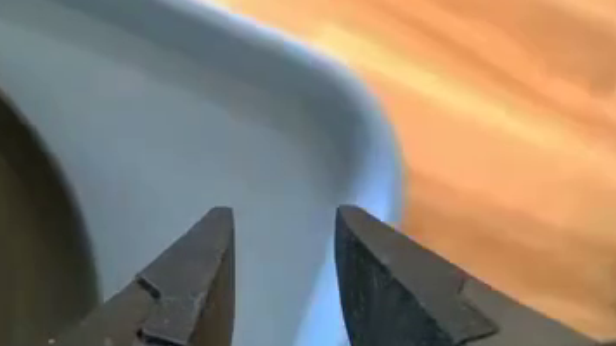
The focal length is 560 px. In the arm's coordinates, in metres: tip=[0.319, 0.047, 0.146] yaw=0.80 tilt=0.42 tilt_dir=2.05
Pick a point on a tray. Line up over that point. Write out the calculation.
Tray: pixel (191, 115)
Spot straight below the gripper: (214, 183)
Offset right in the image ≈ -0.011 m
Offset up in the image ≈ 0.033 m
Image right, in the arm's axes = (cos(yaw), sin(yaw)) = (cos(0.80), sin(0.80)) = (0.697, 0.717)
Image up, in the arm's axes = (-sin(yaw), cos(yaw)) = (-0.717, 0.697)
Move = offset right · image right + offset up · image up = -0.011 · (0.697, 0.717) + 0.033 · (-0.717, 0.697) = (-0.031, 0.015) m
Target = tip + move = (0.319, 0.047) + (-0.031, 0.015) = (0.288, 0.062) m
Length of the move = √((-0.031)² + 0.015²) = 0.034 m
Lined up to begin with (within 0.02 m)? 0.034 ≥ 0.02, so no
